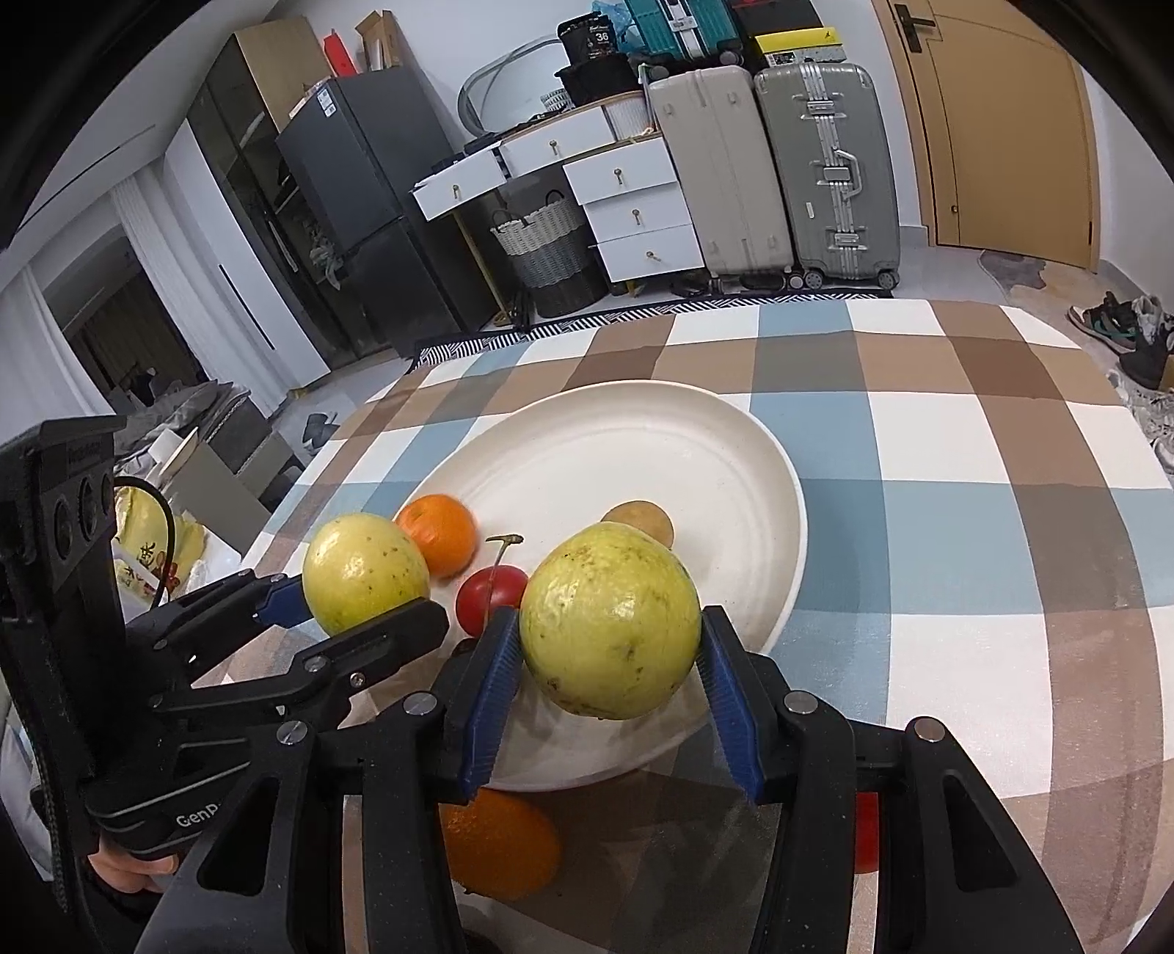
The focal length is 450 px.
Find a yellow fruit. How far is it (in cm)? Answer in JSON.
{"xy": [609, 607], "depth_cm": 10.2}
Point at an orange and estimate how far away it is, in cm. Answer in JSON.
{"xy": [438, 521], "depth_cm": 22.2}
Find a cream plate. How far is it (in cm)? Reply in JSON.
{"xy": [572, 455], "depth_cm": 27.6}
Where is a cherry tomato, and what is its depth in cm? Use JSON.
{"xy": [475, 594], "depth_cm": 17.7}
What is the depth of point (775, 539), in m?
0.18
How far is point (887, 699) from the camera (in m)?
0.13
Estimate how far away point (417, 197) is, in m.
1.48
